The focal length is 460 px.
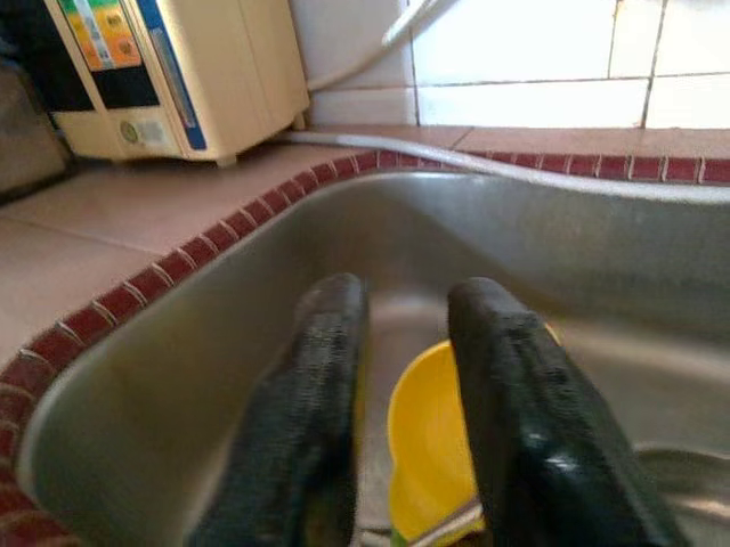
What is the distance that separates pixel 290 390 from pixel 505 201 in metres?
0.299

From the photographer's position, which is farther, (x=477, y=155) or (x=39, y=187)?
(x=39, y=187)

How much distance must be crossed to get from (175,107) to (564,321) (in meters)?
0.343

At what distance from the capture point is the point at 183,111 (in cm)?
34.8

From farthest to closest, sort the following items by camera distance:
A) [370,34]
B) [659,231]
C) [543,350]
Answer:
[370,34] → [659,231] → [543,350]

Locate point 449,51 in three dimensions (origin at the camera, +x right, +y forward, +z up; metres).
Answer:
(0.073, 0.391, 0.183)

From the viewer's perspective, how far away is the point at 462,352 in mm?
83

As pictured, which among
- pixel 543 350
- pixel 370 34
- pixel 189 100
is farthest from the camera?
pixel 370 34

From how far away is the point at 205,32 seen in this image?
0.330 meters

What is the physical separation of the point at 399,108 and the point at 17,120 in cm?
34.5

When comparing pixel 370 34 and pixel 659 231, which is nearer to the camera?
pixel 659 231

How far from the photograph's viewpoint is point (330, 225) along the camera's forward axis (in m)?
0.379

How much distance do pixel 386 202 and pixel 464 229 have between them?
0.069 meters

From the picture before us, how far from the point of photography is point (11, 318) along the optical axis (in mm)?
247

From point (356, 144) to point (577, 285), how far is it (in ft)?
0.698

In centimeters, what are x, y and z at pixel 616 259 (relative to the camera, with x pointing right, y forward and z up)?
(17.2, 31.1, 0.4)

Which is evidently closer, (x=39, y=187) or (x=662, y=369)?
(x=662, y=369)

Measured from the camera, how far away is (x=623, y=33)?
12.91 inches

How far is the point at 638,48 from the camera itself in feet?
1.077

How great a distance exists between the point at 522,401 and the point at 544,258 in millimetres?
300

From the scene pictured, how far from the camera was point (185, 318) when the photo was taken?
27.3 centimetres

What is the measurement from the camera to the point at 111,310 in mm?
242

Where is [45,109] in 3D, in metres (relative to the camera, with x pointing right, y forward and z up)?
(-0.299, 0.426, 0.145)
